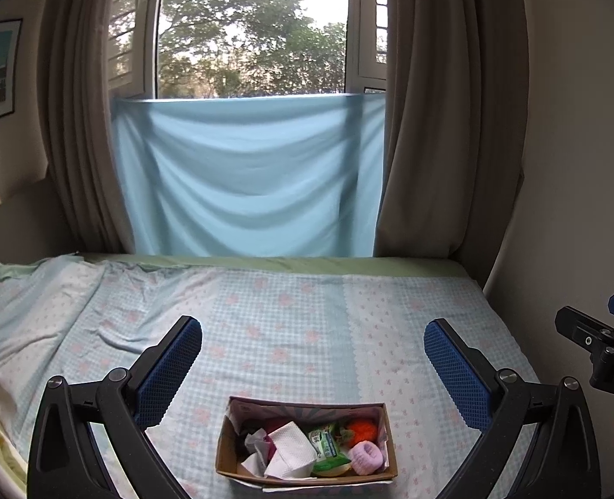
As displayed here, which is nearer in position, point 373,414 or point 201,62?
point 373,414

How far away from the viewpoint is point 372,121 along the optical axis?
0.969 meters

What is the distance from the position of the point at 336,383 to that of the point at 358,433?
0.561 ft

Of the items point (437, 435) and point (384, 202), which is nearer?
point (437, 435)

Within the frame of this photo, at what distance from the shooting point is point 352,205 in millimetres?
1171

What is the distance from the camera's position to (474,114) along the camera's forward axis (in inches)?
27.85

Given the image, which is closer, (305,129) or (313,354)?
(313,354)

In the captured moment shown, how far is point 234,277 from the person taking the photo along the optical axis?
3.011 ft

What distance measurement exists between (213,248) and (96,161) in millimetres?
718

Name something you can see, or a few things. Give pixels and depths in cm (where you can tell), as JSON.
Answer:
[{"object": "brown cardboard box", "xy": [228, 439], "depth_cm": 40.0}, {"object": "green packet", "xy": [325, 443], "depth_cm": 40.9}, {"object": "hanging blue cloth", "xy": [250, 174], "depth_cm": 108.2}, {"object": "pink soft ring", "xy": [368, 456]}, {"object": "orange soft ball", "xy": [361, 430], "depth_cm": 43.4}, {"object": "pale blue checked sheet", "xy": [293, 308], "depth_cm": 81.0}]

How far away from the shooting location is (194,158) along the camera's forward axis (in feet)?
3.398

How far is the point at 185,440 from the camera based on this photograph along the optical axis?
0.434 m

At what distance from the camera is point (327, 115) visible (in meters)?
0.957

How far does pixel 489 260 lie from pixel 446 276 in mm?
279

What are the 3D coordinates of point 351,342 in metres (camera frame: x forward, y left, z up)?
(0.699, -0.123, -0.257)

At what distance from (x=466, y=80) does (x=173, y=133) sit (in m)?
1.161

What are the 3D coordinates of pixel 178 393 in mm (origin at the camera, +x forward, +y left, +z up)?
(535, 323, -360)

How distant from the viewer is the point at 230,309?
0.799m
